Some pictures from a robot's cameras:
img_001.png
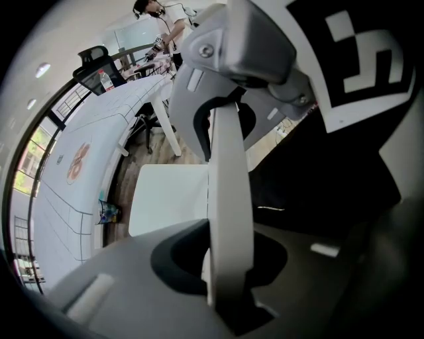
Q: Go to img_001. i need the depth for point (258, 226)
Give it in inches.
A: 3.1 inches
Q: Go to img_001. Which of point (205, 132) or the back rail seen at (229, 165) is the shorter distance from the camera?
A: the back rail seen at (229, 165)
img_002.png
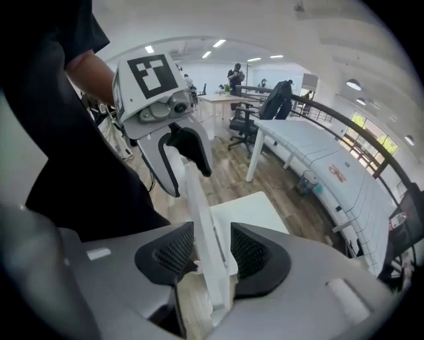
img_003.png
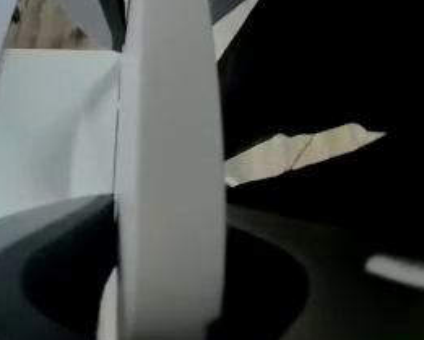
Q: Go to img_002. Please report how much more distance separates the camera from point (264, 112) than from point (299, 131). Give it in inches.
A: 19.4 inches
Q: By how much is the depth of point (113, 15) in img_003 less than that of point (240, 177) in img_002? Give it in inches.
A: 47.0 inches
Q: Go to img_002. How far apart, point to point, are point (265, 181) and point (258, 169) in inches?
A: 8.2 inches
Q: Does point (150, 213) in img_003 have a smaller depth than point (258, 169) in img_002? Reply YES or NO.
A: YES
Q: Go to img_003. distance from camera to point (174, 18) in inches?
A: 2.3 inches
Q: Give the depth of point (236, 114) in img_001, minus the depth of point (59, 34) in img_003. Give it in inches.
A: -25.1 inches
